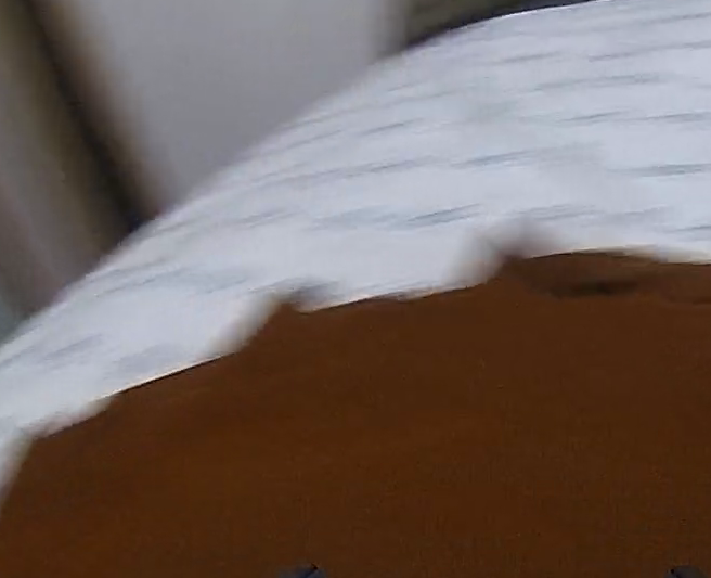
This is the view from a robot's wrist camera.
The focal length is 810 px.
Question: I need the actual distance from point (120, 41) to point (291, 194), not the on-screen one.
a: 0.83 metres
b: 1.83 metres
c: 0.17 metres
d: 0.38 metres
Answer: a

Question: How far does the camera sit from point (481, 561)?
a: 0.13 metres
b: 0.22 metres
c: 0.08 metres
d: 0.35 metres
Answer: b

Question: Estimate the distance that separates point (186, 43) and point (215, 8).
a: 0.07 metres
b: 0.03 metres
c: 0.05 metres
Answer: a

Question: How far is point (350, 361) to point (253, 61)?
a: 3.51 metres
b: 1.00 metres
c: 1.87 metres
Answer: b

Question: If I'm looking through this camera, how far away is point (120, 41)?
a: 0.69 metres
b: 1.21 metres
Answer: b

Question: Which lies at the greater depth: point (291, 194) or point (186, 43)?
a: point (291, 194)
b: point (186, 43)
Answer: b

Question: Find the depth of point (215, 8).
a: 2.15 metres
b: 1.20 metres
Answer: b

